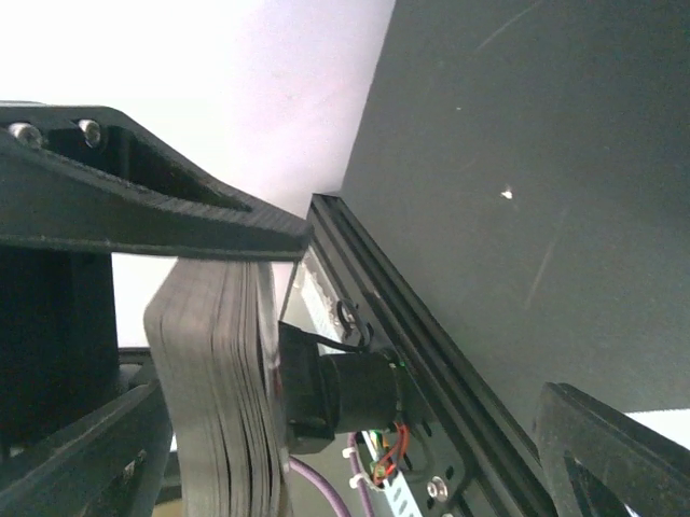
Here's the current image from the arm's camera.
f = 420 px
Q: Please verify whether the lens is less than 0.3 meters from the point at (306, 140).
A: no
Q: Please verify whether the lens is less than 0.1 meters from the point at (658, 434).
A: yes
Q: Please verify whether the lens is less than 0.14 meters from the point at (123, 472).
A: yes
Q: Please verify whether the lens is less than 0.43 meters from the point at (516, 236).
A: yes
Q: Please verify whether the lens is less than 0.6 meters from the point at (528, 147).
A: yes
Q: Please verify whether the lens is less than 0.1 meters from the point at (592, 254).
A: no
